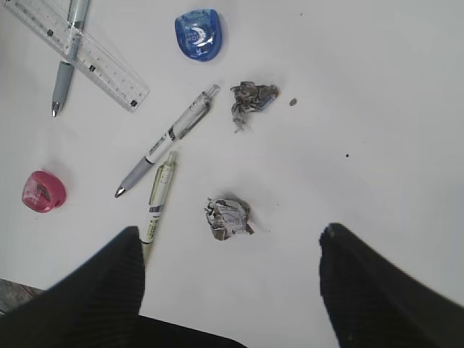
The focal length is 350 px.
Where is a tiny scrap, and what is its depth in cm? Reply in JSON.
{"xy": [228, 214], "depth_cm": 30.7}
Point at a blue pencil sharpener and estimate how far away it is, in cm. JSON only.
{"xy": [199, 34], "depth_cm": 29.5}
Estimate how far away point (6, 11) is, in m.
0.36
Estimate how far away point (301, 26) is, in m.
0.29
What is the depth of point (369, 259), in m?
0.09
